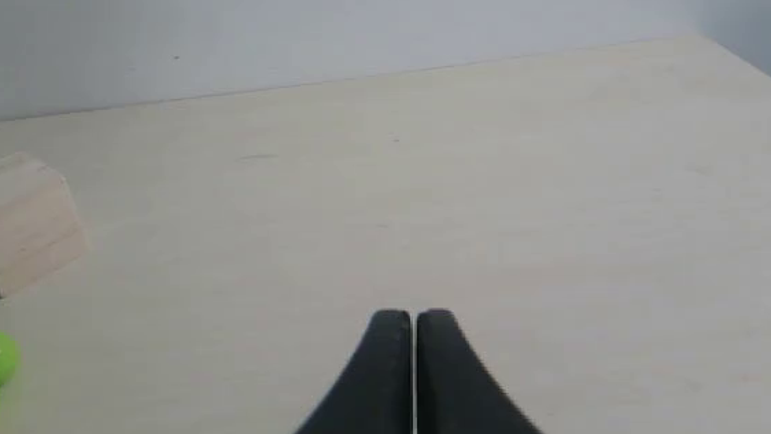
- In which lateral direction, left or right, does the wooden cube at 22,224 sit relative to the gripper? Reply in plain English.
- It's left for the wooden cube at 22,224.
- Along the tool's pointing axis, how far past the tip is the wooden cube at 22,224? A rough figure will do. Reply in plain English.
- Close to 0.29m.
